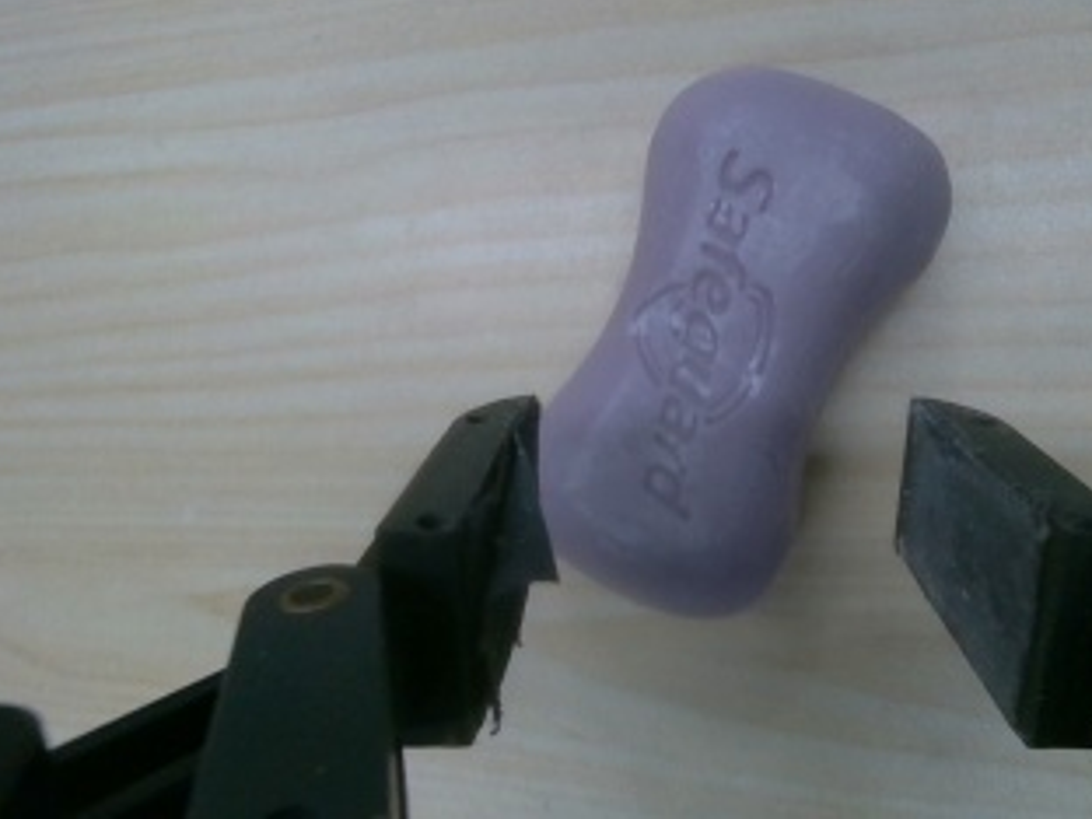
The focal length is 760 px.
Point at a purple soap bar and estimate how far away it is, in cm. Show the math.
Pixel: (796, 180)
Opposite edges: (602, 582), (843, 92)
Size in the image = √((843 - 602)² + (582 - 92)²) = 546 px
Real size ≈ 9.7 cm
Distance = focal length · real size / size in the image = 760 · 9.7 / 546 = 13.5 cm
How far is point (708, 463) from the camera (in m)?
0.132
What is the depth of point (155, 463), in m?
0.199
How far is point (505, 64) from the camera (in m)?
0.164
